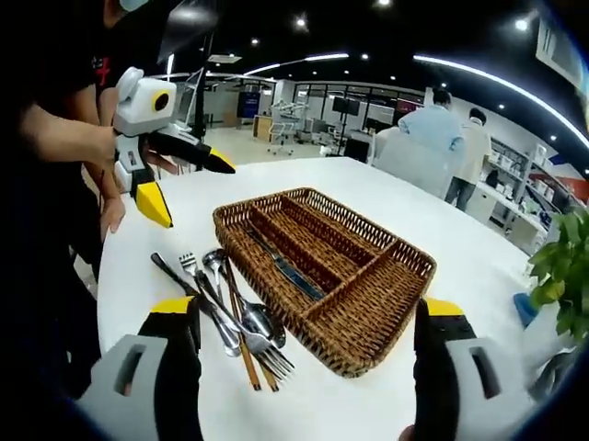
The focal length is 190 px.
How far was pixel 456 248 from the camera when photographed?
35.5 centimetres

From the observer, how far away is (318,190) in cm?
42.1

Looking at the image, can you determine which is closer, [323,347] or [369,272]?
[323,347]

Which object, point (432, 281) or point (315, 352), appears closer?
point (315, 352)

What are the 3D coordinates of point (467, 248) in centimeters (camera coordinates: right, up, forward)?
(41.7, -8.5, 36.2)

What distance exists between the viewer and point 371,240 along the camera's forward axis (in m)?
0.305

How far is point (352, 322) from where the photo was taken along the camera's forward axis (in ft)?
0.618

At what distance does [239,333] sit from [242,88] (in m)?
5.230

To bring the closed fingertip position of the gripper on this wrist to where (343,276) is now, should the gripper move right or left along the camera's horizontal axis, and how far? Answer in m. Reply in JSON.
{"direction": "right", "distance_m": 0.041}

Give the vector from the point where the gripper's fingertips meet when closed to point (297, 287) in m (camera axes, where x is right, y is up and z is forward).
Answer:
(-0.019, -0.031, 0.096)

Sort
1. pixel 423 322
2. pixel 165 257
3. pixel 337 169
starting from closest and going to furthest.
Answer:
pixel 423 322 < pixel 165 257 < pixel 337 169

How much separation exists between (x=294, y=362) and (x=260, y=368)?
0.035m

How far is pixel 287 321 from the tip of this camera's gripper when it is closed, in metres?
0.079

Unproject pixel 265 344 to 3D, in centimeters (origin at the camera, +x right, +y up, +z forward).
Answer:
(-3.9, -13.1, 16.1)

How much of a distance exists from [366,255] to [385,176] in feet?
1.320

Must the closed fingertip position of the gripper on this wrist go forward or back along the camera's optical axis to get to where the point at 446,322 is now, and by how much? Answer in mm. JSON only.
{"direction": "back", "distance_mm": 67}

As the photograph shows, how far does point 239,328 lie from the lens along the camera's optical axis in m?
0.169

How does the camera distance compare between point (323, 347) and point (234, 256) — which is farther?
point (234, 256)

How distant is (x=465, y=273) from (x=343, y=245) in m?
0.296

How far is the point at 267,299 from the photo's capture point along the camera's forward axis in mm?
196

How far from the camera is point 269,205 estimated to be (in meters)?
0.321

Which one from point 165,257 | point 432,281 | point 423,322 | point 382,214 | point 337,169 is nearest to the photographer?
point 423,322

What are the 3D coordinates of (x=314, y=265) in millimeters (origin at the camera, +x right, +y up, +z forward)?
(13, -64, 244)

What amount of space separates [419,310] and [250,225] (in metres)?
0.258

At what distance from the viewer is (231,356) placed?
14.6 centimetres

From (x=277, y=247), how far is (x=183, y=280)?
137 millimetres

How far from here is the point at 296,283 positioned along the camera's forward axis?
8.95 inches
